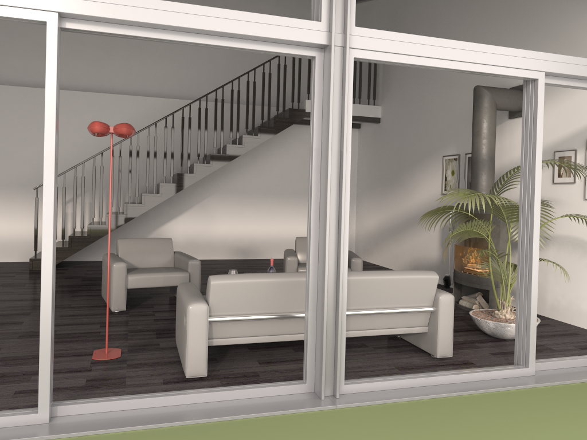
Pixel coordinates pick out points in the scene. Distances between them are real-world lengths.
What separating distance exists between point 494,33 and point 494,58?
352 centimetres

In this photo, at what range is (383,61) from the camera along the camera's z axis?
130 inches

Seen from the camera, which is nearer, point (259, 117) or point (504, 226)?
point (504, 226)

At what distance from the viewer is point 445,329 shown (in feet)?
13.1

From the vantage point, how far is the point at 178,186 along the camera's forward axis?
28.0ft

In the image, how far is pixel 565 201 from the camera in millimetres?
5448

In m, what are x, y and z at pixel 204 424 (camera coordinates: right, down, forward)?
(-0.49, 1.24, 2.81)

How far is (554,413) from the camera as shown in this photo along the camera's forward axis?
3.08 meters

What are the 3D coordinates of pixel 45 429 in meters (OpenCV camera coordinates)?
(-1.30, 1.20, 2.66)

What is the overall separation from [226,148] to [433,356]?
18.5 ft

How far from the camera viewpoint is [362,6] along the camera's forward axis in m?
10.5

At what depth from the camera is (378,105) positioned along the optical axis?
971cm

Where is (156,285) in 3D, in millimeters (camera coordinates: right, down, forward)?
(-1447, 899, 5353)

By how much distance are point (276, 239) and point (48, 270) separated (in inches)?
293

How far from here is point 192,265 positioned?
5.60 m

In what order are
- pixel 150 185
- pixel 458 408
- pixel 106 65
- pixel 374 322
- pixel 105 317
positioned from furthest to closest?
pixel 106 65, pixel 150 185, pixel 105 317, pixel 374 322, pixel 458 408

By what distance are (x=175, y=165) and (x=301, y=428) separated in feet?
24.0

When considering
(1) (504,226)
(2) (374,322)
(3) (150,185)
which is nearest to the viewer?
(2) (374,322)

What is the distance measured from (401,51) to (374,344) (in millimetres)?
2495

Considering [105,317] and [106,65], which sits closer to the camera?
[105,317]

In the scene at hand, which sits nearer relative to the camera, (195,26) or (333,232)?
(195,26)

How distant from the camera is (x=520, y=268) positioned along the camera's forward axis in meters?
3.77

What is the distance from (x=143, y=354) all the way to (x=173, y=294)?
2.14 meters
